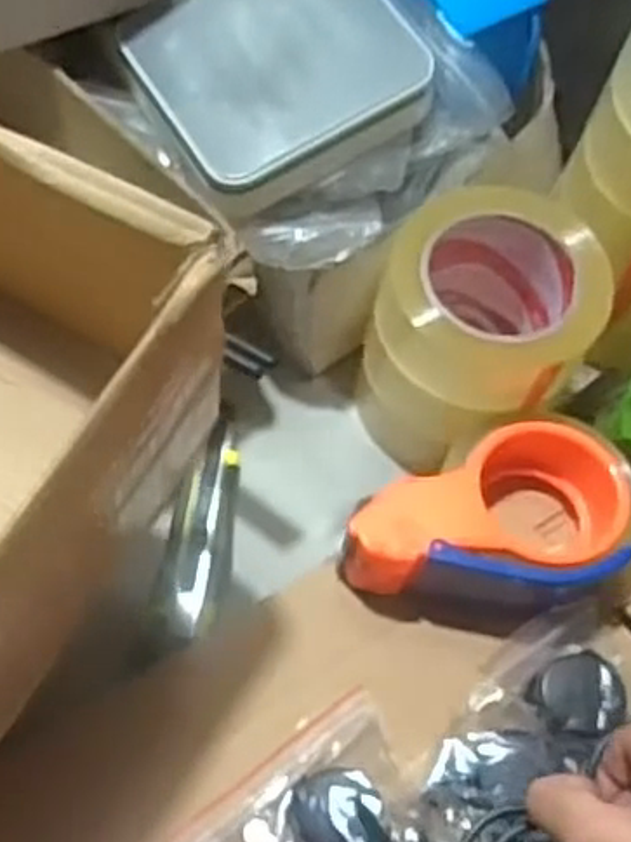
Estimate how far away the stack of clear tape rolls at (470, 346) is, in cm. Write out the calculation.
Edges: (443, 194), (441, 468)
Real size: about 15.3 cm
Size in the image = sqrt((443 - 441)^2 + (468 - 194)^2) = 274 px
Focal length: about 1050 px
Distance from the camera = focal length * real size / size in the image = 1050 * 15.3 / 274 = 58.6 cm
